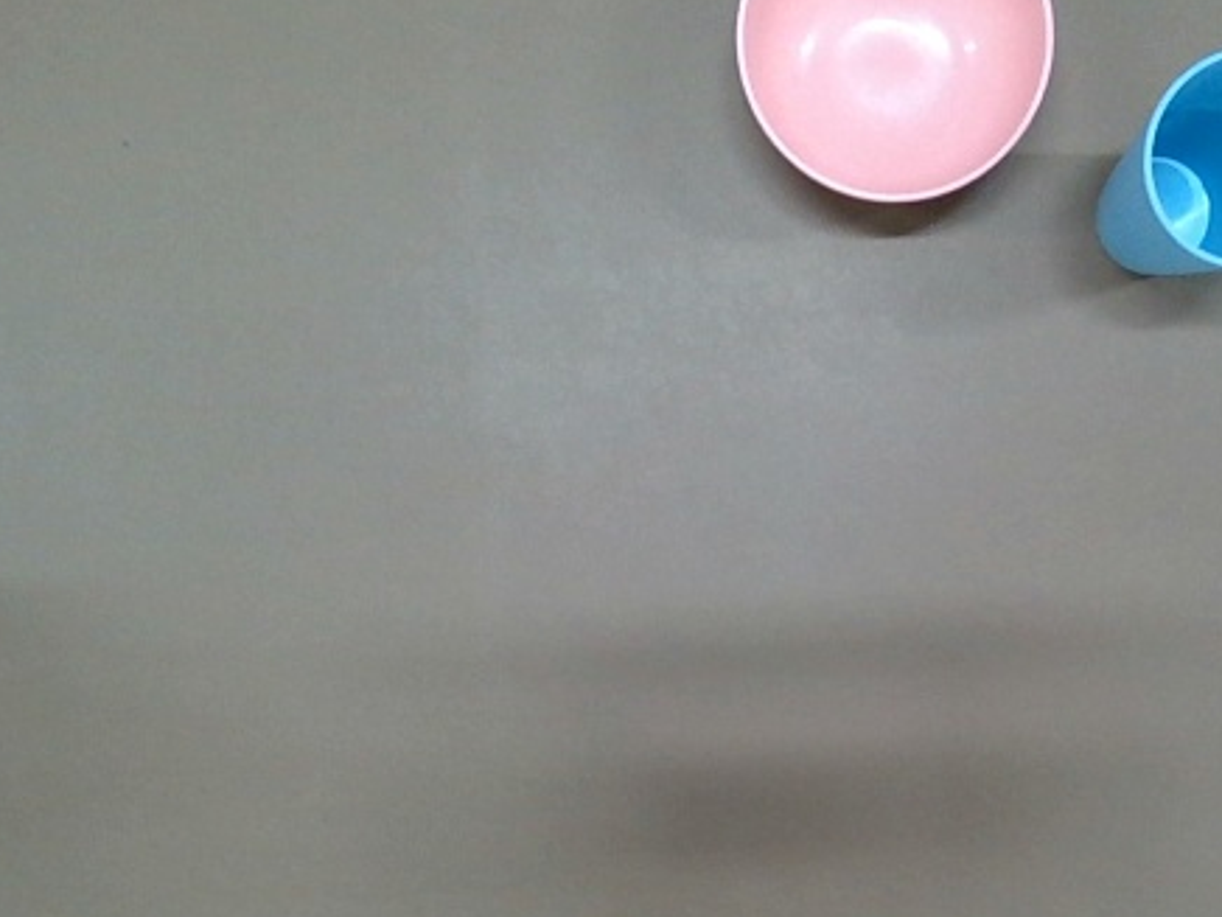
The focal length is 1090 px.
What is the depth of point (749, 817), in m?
0.55
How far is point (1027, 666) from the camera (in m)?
0.54
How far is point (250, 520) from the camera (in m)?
0.53
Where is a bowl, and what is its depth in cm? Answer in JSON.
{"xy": [895, 18], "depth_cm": 49.3}
